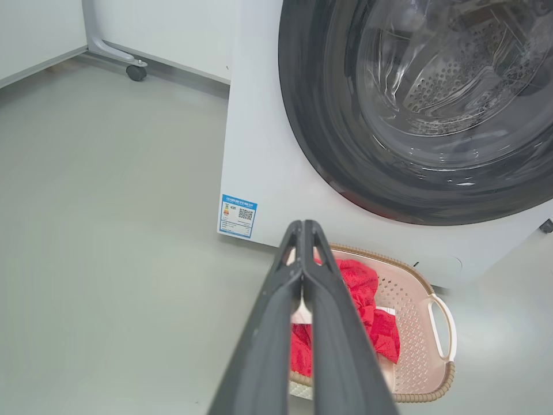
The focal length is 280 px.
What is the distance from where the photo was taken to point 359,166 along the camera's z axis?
43.8cm

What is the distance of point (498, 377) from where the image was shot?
0.559 metres

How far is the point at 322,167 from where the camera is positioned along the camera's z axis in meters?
0.448

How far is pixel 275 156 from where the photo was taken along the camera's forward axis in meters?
0.484

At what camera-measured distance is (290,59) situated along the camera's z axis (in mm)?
363

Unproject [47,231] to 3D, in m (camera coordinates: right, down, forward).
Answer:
(-0.469, 0.051, 0.599)

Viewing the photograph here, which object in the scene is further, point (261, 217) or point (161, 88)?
point (161, 88)

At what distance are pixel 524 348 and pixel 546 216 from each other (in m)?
0.411

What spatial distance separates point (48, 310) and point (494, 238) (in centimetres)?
82.1

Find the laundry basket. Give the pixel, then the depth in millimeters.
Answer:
[420, 323], 478 millimeters

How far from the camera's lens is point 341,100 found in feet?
1.299

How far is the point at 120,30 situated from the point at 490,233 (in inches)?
59.31

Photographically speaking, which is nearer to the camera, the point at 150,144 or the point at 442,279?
the point at 442,279

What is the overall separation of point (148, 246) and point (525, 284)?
1.097 meters

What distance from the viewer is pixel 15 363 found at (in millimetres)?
409

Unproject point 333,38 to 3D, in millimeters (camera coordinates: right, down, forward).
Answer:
(71, -206, 344)

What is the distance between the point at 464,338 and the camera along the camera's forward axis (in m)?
0.614
